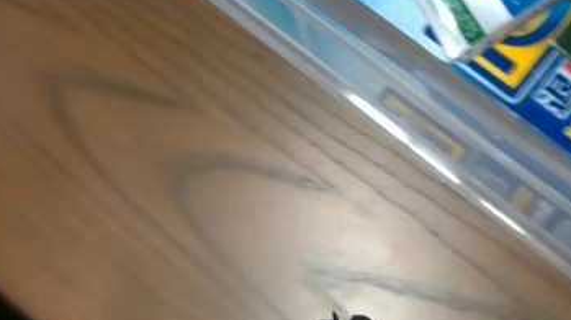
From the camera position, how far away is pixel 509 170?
0.678 feet

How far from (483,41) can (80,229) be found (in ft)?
0.865

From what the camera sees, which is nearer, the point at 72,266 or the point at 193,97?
the point at 193,97

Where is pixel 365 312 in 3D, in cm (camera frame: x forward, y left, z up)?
(25.0, -3.9, -7.3)

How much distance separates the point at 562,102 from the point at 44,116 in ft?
0.920

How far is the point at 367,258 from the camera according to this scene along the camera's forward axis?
24.4 cm

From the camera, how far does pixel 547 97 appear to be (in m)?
0.163

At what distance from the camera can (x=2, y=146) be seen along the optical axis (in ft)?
1.142

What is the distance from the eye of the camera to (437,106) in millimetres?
216

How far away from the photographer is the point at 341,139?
0.786ft

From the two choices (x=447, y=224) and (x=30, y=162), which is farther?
(x=30, y=162)

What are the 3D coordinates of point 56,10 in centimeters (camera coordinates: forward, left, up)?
(30.5, 12.4, 8.2)

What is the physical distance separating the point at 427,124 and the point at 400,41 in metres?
0.037

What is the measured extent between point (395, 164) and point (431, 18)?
8.5 centimetres

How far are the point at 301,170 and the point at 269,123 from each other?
28 millimetres

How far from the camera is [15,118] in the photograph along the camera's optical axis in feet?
1.108

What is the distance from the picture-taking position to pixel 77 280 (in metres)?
0.340

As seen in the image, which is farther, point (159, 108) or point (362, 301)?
point (159, 108)

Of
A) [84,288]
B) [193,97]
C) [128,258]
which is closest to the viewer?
[193,97]

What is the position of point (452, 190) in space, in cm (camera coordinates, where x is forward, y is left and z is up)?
(22.0, -7.1, -1.3)

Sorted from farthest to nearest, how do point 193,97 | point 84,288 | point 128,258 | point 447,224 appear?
point 84,288 → point 128,258 → point 193,97 → point 447,224

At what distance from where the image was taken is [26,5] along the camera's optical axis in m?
0.315

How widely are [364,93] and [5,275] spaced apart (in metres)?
0.282
